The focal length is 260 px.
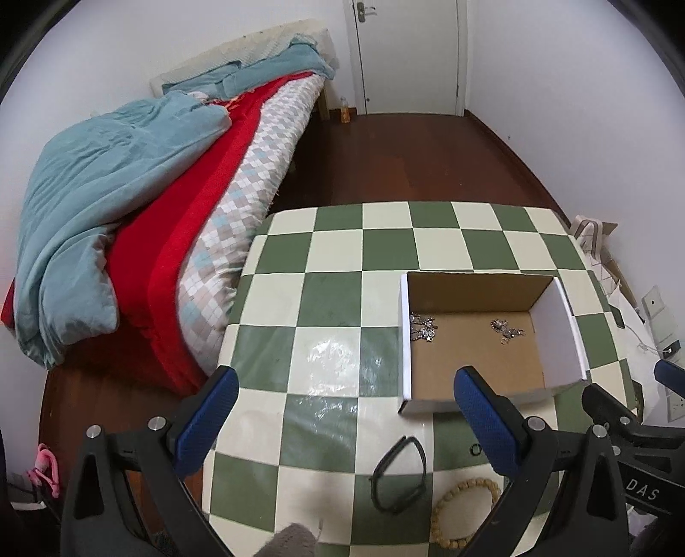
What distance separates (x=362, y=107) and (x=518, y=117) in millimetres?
1203

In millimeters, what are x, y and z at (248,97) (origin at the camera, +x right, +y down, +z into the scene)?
(-463, -930, 949)

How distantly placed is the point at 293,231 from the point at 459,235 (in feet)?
0.792

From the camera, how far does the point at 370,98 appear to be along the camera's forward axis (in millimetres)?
1635

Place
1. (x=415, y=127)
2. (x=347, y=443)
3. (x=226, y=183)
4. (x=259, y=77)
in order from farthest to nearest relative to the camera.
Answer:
(x=415, y=127)
(x=259, y=77)
(x=226, y=183)
(x=347, y=443)

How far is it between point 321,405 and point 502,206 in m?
0.406

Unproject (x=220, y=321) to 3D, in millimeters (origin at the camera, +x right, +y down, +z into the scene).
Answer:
(-167, 41, 325)

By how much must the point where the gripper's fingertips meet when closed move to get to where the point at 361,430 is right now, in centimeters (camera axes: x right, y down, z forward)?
(1.5, 9.4, 8.7)

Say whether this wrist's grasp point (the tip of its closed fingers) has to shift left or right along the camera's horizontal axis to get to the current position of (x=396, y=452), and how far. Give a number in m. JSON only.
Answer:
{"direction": "right", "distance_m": 0.046}

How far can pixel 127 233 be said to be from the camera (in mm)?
364

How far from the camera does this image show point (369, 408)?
22.9cm

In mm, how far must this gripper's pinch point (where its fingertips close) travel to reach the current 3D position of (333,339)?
145

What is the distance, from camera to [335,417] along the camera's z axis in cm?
22.8

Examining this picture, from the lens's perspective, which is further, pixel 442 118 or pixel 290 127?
pixel 442 118

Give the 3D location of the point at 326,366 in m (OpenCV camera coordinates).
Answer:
(-0.019, 0.076, 0.258)

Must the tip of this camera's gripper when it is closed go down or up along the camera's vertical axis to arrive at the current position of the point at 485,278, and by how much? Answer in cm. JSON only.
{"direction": "up", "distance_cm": 4.7}

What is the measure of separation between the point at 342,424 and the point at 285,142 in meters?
0.691

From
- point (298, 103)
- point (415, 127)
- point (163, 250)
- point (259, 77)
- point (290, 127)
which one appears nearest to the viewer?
point (163, 250)

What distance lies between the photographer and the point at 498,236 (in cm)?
33.2

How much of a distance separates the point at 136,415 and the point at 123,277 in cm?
66.7

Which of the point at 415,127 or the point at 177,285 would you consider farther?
the point at 415,127

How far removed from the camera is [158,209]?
397 mm

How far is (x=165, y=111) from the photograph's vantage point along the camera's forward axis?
0.505 m

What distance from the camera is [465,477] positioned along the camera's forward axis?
0.578 ft

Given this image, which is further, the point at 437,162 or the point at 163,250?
the point at 437,162

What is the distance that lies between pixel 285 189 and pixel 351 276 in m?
1.044

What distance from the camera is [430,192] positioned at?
1.076 metres
